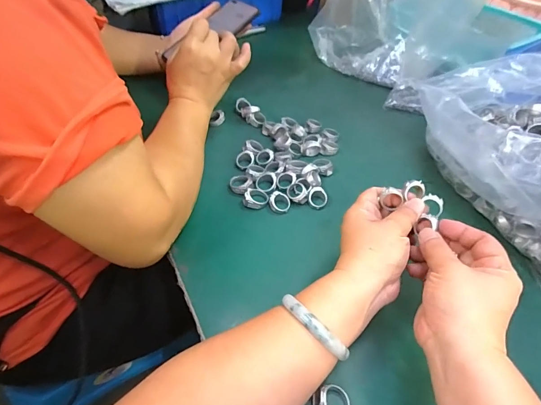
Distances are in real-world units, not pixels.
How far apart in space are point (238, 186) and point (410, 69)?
0.39 metres

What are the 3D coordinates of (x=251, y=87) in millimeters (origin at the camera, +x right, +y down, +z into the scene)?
(-32, -195, 586)

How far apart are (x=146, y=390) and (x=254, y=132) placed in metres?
0.37

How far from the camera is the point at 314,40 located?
64.2cm

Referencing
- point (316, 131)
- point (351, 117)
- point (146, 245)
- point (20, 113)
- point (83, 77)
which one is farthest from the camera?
point (351, 117)

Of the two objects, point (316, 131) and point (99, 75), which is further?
point (316, 131)

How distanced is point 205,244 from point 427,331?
241mm

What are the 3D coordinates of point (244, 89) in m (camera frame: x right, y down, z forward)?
(-0.042, -0.188, 0.577)

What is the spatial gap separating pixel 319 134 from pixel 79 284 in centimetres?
37.0

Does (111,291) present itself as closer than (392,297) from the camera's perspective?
No

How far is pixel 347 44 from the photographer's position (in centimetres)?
64.2

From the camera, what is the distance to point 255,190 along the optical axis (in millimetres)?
433

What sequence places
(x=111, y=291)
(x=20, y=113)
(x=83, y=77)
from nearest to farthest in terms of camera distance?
(x=20, y=113) < (x=83, y=77) < (x=111, y=291)

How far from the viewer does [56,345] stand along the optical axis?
0.42 m

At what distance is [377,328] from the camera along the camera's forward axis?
0.33 m

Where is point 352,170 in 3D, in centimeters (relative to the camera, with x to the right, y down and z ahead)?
(11.9, -4.7, 49.6)

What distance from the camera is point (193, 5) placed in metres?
0.67

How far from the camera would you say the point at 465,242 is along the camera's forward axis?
0.29 metres

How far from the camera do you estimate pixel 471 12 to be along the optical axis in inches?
21.52

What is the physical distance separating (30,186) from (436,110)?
428 mm

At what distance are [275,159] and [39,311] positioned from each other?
33.2 cm

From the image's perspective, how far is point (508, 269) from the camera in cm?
26.1

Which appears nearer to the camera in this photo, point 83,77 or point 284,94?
point 83,77
